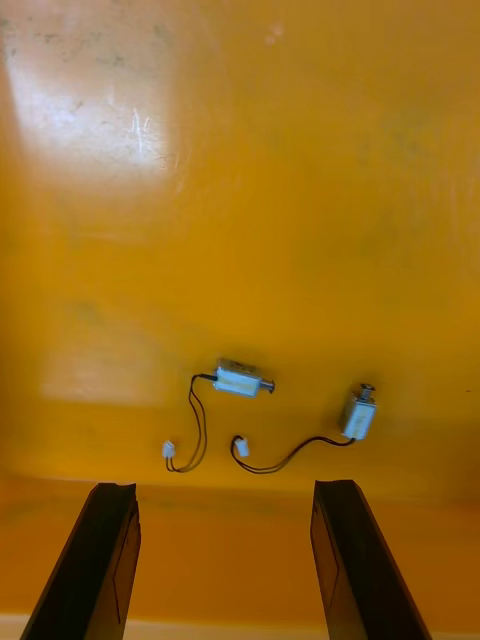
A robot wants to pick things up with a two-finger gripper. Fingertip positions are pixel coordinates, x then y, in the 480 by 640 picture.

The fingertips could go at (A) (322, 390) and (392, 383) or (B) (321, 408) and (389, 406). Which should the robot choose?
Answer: B

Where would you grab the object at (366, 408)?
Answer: [[326, 400], [389, 414]]

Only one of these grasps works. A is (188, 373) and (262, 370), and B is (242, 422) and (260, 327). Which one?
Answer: B

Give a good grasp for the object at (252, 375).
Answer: [[232, 406], [252, 345]]

